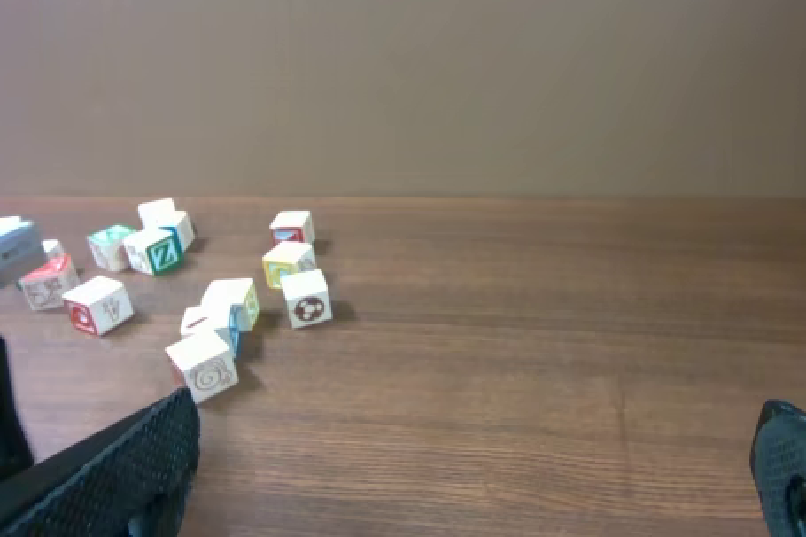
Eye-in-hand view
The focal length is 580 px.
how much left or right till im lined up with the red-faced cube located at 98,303 Probably 281 millimeters to the left.
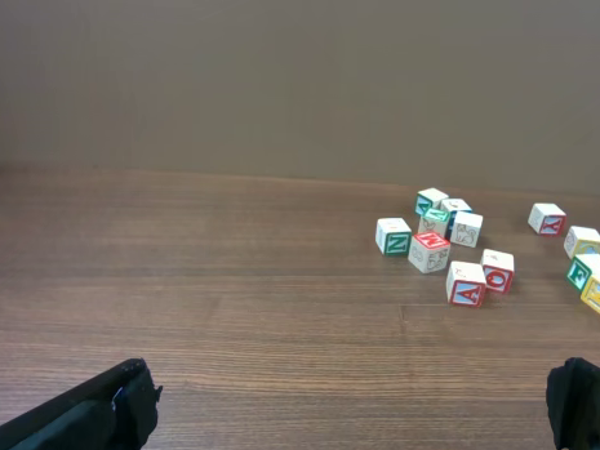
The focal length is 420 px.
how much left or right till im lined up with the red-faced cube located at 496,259 Probably 135 millimeters to the right.
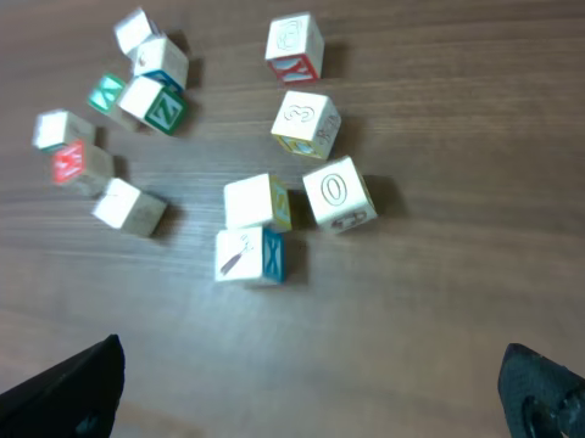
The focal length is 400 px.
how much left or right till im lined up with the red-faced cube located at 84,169 Probably 180 millimeters to the left.
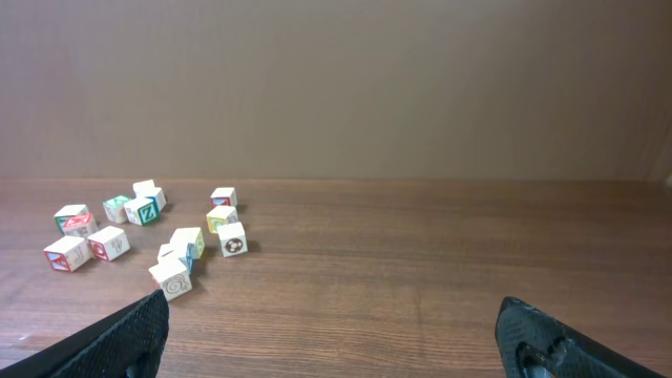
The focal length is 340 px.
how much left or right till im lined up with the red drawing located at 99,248 Probably 295 millimeters to the left.
